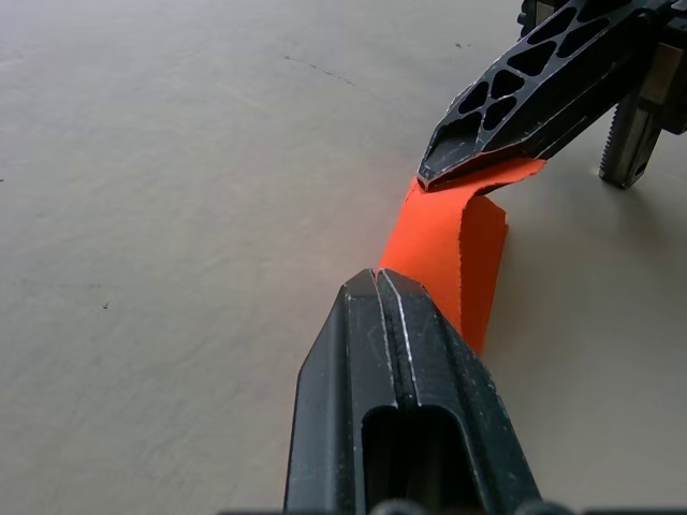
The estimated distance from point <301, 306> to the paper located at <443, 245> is 4.4 cm.
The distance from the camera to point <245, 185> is 14.1 cm.
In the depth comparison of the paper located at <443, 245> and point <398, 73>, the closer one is the paper located at <443, 245>.
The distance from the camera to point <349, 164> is 15.5 cm.
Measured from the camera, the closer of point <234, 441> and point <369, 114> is point <234, 441>.
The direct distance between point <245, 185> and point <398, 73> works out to 9.4 cm.
